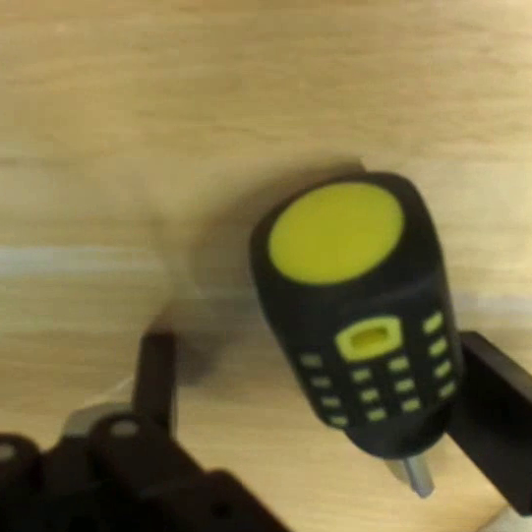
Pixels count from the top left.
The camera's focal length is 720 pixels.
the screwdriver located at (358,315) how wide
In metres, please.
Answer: 0.031 metres.
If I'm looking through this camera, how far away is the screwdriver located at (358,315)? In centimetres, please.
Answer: 12.4 centimetres.
